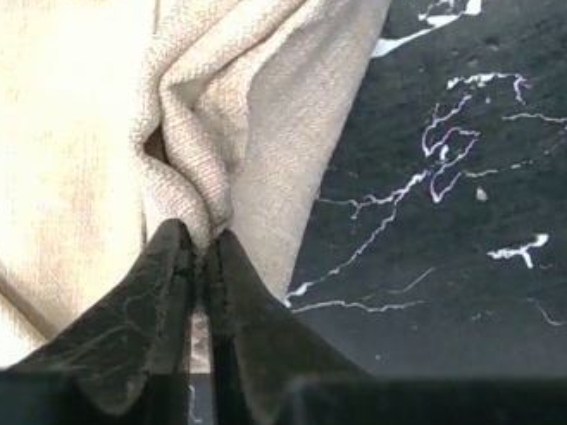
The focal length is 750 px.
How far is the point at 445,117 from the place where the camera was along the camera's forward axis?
0.199 meters

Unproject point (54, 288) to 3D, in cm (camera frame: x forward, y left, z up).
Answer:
(19.1, 6.0, -2.0)

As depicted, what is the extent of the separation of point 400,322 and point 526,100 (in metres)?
0.070

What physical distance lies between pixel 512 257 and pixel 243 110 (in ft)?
0.320

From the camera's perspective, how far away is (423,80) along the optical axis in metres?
0.196

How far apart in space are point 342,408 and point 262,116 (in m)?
0.129

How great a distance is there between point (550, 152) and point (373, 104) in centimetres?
4.9

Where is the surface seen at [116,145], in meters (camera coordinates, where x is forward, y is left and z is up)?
(0.183, 0.042, 0.017)

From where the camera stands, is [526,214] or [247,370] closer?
[247,370]

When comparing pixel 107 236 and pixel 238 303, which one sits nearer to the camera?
pixel 238 303

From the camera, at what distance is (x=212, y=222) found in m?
0.144

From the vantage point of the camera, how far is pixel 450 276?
213mm

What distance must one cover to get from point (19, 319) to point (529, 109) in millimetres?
143

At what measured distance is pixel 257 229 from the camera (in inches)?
6.83

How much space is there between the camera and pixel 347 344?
0.716 feet

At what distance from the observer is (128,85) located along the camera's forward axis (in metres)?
0.182

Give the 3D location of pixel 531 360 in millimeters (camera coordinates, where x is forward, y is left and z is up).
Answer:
(221, -69, -41)

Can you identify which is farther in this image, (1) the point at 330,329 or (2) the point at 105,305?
(1) the point at 330,329

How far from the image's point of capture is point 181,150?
0.140m

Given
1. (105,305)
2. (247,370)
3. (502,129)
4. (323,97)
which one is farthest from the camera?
(502,129)

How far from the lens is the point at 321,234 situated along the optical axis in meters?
0.208

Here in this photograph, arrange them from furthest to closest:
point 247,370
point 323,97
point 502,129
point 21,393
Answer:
point 502,129, point 323,97, point 247,370, point 21,393

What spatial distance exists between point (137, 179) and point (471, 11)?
0.095 metres
